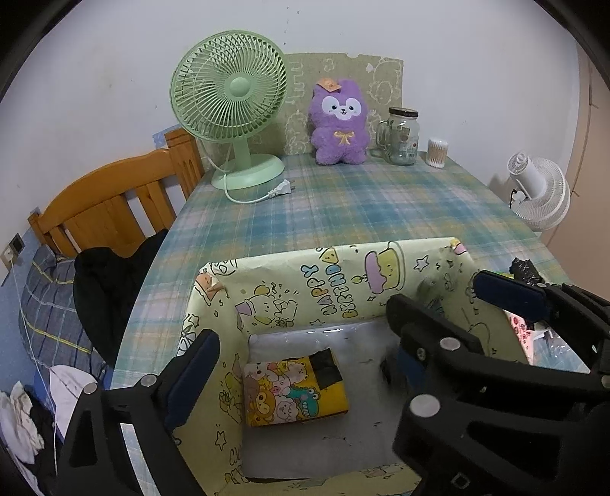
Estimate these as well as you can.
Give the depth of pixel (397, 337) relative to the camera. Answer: 199 mm
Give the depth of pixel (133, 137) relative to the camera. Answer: 448 mm
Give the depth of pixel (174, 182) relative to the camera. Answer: 574 mm
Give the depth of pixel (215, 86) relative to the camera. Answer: 271 mm
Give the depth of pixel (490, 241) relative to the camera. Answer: 296 mm
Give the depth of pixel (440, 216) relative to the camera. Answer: 348 mm
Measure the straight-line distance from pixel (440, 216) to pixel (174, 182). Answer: 675 mm
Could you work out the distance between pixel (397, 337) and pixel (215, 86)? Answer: 427 mm
